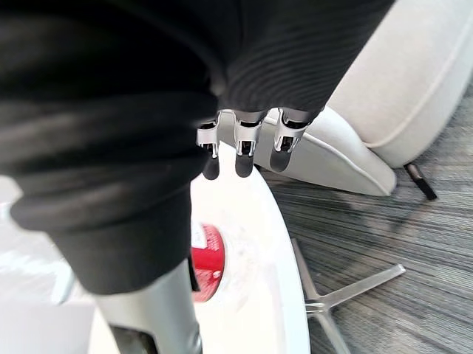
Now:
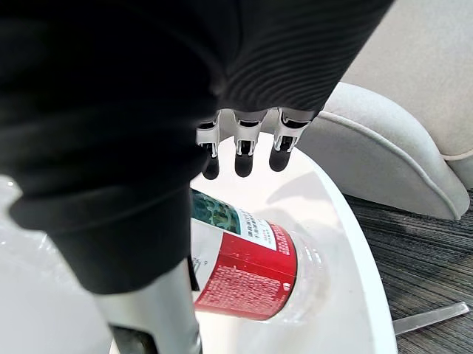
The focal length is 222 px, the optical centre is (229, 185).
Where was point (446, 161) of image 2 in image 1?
[368, 148]
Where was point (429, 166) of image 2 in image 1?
[353, 154]
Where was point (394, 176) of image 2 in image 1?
[327, 165]
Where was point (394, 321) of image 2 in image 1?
[346, 287]
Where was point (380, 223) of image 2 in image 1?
[330, 203]
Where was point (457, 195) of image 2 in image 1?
[381, 175]
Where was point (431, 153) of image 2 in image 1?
[353, 143]
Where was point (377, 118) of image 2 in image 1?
hidden
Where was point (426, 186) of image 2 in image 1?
[353, 171]
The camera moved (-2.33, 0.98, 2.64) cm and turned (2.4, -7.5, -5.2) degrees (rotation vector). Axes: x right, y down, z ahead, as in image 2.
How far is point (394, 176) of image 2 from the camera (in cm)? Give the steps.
Match in image 1: (327, 165)
Lens distortion: small
With the camera's turn undone = (327, 165) rotated by (-2.4, 7.5, 5.2) degrees = (365, 184)
Shift in x = 365 - 394 = -29 px
Pixels from centre = 365 - 229 = 136 px
Depth = (focal length * move right - pixels from centre * move ahead) / shift = (222 * (-2.33) - 136 * 2.64) / (-29) = (-517.26 - 359.04) / (-29) = -876.3 / (-29) = 30.2 cm
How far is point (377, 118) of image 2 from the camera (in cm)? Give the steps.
Match in image 1: hidden, so can't triangulate
Estimated depth ≈ 24.1 cm
